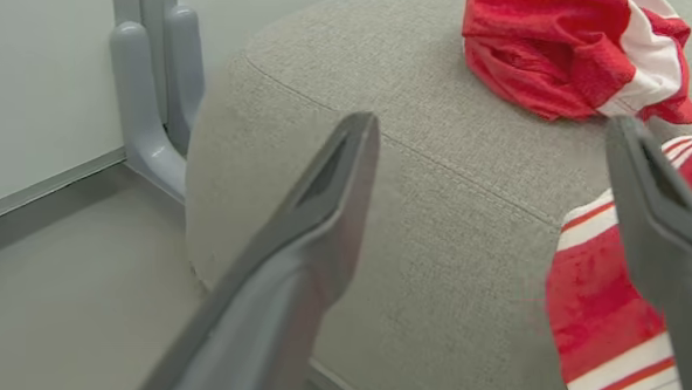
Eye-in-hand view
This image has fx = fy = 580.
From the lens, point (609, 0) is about 313 millimeters away.
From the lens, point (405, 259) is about 374 millimeters away.
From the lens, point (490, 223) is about 342 millimeters away.
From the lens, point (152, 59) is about 711 millimeters away.
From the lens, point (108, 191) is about 801 millimeters away.
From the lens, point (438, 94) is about 391 millimeters away.
